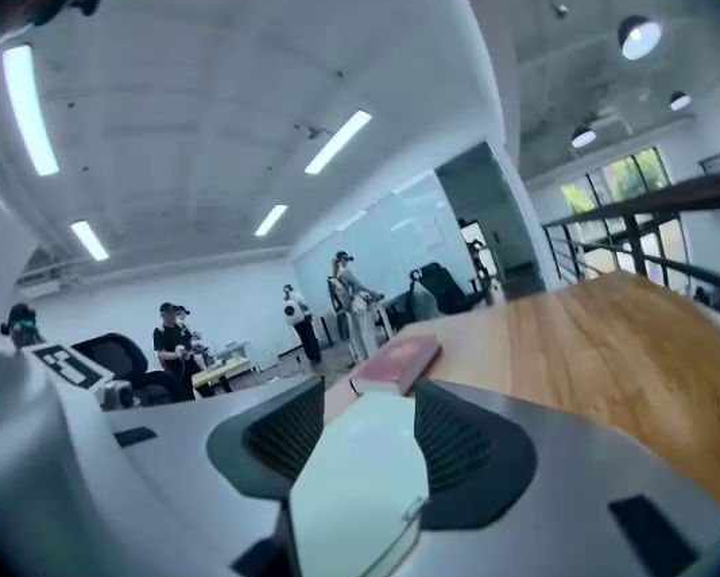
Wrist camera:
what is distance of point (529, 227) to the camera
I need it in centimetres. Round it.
207 centimetres
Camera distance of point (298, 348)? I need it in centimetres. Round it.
510 centimetres
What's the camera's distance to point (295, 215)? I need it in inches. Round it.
189 inches
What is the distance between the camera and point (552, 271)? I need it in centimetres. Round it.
201 centimetres
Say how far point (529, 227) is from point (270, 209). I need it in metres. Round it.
5.09 metres
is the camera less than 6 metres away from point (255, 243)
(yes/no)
yes
